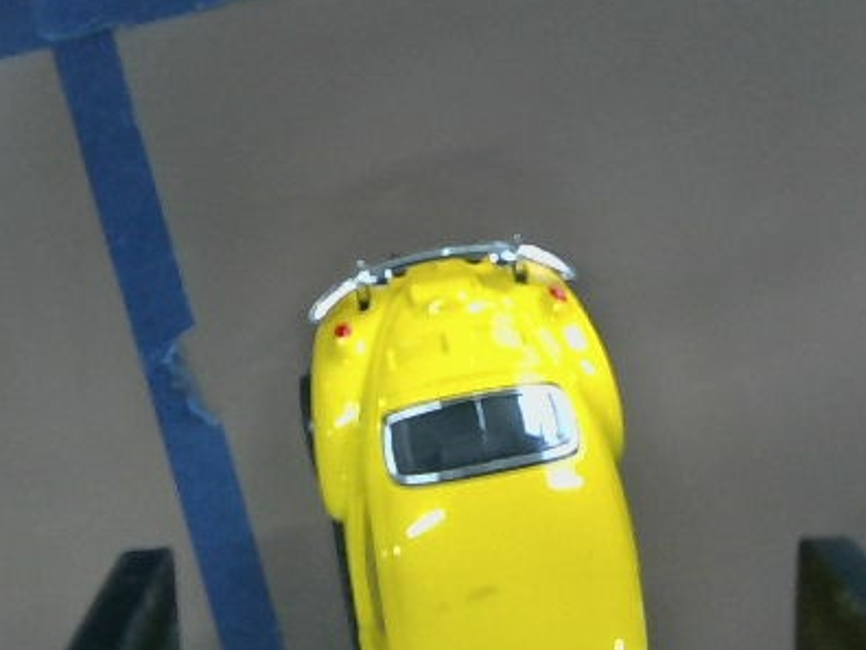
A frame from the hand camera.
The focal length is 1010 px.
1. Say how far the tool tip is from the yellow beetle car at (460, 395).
Approximately 3.5 centimetres.
